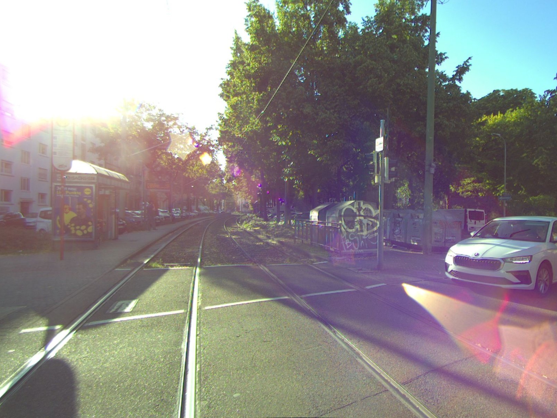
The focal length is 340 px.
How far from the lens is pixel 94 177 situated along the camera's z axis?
1229 centimetres

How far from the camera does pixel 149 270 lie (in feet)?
26.3

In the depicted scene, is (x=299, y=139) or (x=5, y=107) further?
(x=5, y=107)

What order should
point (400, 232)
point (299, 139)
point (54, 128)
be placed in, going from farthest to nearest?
point (299, 139), point (400, 232), point (54, 128)

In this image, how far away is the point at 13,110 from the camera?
36822 millimetres

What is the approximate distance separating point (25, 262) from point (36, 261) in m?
0.21

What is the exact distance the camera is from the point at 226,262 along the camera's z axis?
905 centimetres

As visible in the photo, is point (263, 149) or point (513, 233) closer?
point (513, 233)

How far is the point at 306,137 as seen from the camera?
1643cm

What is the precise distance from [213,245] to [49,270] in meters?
6.80

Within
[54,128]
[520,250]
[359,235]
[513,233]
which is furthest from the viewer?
[359,235]

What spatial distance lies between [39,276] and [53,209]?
544 centimetres

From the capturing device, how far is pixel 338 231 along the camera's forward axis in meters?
10.9

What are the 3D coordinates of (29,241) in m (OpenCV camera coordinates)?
(-9.44, 1.18, 13.73)

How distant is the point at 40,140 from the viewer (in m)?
41.9

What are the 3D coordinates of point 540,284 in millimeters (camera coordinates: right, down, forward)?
(4877, 1347, 6046)

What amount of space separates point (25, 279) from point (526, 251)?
973 cm

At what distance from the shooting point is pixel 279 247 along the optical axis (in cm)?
1363

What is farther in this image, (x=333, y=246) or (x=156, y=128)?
(x=156, y=128)

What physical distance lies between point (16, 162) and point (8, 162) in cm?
93

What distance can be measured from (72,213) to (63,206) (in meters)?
0.35

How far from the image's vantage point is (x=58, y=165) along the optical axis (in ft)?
32.2

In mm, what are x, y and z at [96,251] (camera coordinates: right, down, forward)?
(-5382, 1210, 10610)
